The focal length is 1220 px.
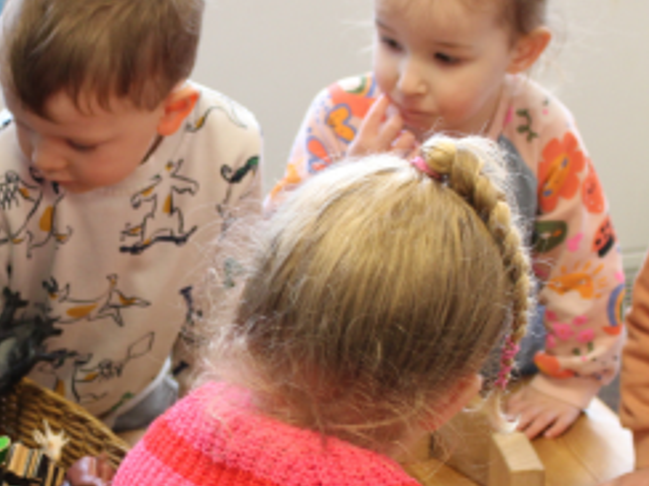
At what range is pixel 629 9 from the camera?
9.79ft

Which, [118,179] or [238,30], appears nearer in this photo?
[118,179]

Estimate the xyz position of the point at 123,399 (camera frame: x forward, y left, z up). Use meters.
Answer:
(1.43, 0.24, -0.19)

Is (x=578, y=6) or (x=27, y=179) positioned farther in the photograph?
(x=578, y=6)

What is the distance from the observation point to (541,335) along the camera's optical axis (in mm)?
1457

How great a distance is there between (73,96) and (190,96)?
0.17m

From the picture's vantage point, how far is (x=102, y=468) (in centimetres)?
108

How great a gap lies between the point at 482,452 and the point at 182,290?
0.40 metres

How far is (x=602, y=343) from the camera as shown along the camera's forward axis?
1.44 meters

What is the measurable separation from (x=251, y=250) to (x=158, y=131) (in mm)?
519

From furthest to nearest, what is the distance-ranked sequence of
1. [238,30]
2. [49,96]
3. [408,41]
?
1. [238,30]
2. [408,41]
3. [49,96]

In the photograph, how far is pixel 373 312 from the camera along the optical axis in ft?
2.47

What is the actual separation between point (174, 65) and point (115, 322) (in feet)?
1.05

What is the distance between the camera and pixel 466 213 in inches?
30.8

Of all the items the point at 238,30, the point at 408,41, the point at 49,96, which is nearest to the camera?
the point at 49,96

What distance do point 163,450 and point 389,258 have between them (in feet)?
0.71

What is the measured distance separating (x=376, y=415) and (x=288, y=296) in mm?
103

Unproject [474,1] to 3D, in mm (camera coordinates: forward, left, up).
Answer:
(1390, -161, 265)

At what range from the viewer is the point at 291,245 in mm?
777

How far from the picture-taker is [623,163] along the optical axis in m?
3.17

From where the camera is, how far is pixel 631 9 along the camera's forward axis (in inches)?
118

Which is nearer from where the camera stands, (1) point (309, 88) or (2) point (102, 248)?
(2) point (102, 248)

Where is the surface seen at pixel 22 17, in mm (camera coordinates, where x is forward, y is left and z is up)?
(1169, 292, 220)
